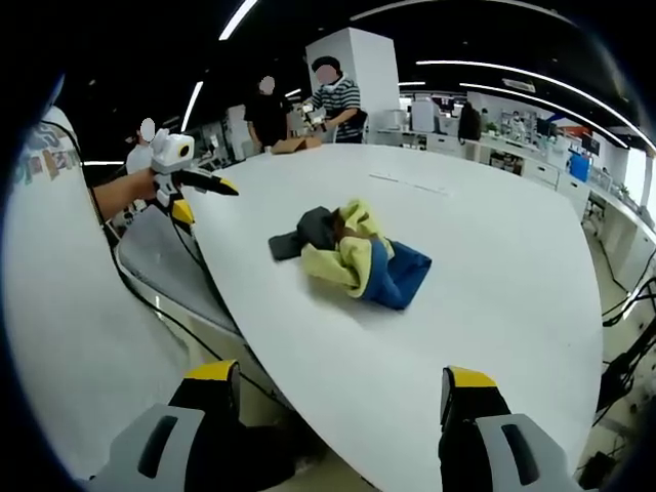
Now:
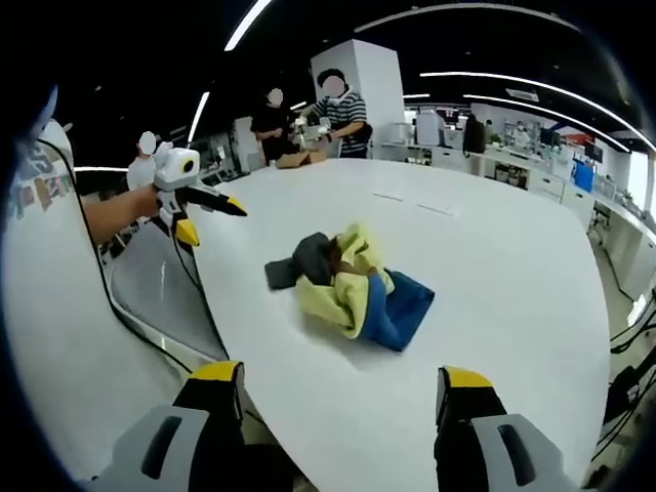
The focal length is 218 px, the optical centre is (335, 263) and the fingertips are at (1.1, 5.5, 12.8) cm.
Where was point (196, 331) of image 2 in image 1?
[202, 301]
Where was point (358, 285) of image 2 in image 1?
[362, 247]
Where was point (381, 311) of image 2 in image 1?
[384, 272]
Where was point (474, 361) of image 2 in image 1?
[469, 329]
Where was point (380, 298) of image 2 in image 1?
[382, 262]
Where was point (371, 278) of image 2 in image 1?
[373, 242]
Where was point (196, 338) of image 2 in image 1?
[203, 306]
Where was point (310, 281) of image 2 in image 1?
[314, 247]
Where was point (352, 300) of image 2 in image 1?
[356, 261]
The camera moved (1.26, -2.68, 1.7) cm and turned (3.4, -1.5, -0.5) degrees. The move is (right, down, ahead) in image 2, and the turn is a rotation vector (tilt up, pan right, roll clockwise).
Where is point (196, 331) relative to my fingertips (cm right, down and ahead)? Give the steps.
In image 1: (202, 301)
Lens distortion: too large to triangulate
Estimated depth ≈ 25.7 cm
Right of the camera ≈ -20.0 cm
Down from the camera ≈ 9.8 cm
From the fingertips = (right, down, depth) - fingertips = (-20.0, 9.8, 25.7) - (1.1, 5.5, 12.8) = (-21.1, 4.3, 12.9) cm
Would closing now pinch that exact spot? no
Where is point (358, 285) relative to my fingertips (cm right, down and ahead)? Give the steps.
In image 1: (362, 247)
Lens distortion: small
Without the rotation = (362, 247) rotated by (-3.4, 1.5, 0.5) degrees = (368, 260)
Shift in y = 260 - 285 = -25 px
Pixels from centre = 260 - 263 = -3 px
Depth = (focal length · move down - pixels from centre · move ahead) / shift = (218 · (-2.68) - (-3) · 1.7) / (-25) = (-584.24 - (-5.1)) / (-25) = -579.14 / (-25) = 23.2 cm
Right of the camera = (x - centre x) · depth / focal length = (358 - 335) · 23.2 / 218 = 2.4 cm
Down from the camera = (y - centre y) · depth / focal length = (285 - 263) · 23.2 / 218 = 2.3 cm
From the fingertips = (right, down, depth) - fingertips = (2.4, 2.3, 23.2) - (1.1, 5.5, 12.8) = (1.3, -3.2, 10.4) cm
Would closing now pinch that exact spot? no
